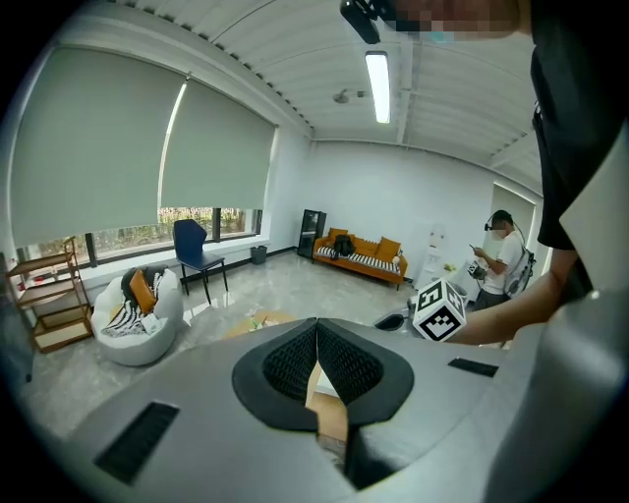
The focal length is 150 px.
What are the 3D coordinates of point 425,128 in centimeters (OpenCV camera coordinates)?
(195.8, -212.6, 183.1)

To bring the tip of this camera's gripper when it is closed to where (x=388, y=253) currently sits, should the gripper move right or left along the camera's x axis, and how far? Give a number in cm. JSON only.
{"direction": "right", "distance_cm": 149.7}

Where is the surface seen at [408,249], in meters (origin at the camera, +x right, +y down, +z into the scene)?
(1.924, 0.028, 2.757)

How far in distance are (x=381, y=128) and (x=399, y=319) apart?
3503 mm

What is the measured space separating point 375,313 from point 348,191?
8.241 feet

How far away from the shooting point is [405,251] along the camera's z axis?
109.90 inches

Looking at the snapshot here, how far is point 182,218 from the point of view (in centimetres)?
159.4

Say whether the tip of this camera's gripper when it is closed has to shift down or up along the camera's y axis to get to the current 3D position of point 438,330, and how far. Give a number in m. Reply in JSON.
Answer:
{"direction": "down", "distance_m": 0.080}

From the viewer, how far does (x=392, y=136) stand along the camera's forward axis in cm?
242.4

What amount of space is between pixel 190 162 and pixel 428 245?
13.540 feet

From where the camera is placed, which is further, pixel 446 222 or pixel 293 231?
pixel 293 231

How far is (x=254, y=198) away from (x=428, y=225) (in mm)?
3397

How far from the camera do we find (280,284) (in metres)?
2.088

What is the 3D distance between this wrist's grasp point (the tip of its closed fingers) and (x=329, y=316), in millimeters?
1652

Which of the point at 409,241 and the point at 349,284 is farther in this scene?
the point at 409,241

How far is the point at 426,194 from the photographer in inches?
96.31

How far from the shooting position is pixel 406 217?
268.8cm

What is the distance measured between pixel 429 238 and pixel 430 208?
23.38 inches

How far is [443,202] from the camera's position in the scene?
231.6 centimetres

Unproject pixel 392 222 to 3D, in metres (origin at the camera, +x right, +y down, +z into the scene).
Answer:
(1.600, -0.519, 2.823)

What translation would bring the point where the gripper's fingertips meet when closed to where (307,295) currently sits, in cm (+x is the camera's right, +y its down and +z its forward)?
(-10.9, 58.8, 183.2)

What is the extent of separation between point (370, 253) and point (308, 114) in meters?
3.133

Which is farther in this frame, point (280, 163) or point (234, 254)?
point (280, 163)

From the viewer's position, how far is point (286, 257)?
317.1cm

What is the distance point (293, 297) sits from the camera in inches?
72.60
